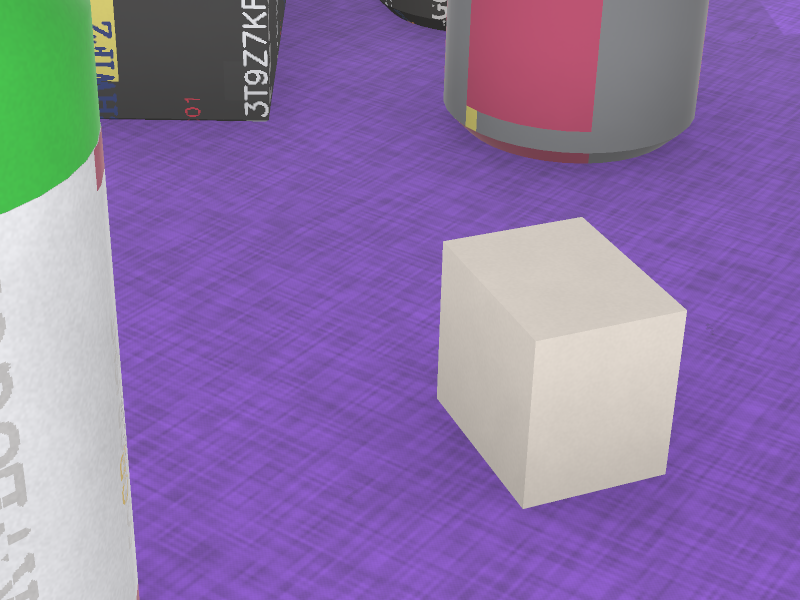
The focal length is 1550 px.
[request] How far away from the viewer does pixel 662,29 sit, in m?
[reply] ~0.431 m
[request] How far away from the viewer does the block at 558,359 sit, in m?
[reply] ~0.293 m
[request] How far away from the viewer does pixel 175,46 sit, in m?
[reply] ~0.460 m
